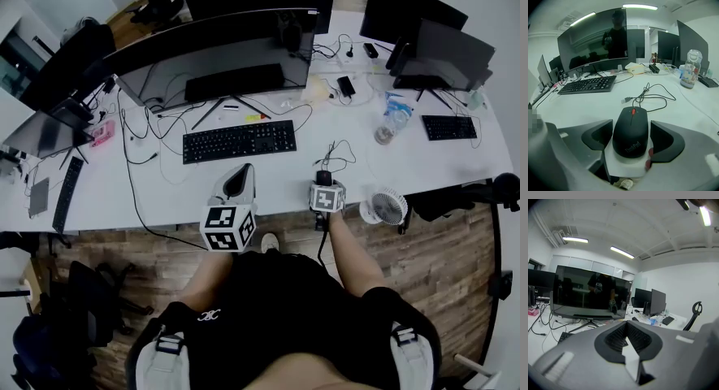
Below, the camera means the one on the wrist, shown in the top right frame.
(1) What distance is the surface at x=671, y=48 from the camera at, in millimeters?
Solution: 405 mm
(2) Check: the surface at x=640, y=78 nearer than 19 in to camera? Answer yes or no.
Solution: yes
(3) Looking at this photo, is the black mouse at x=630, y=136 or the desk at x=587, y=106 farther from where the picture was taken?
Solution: the desk
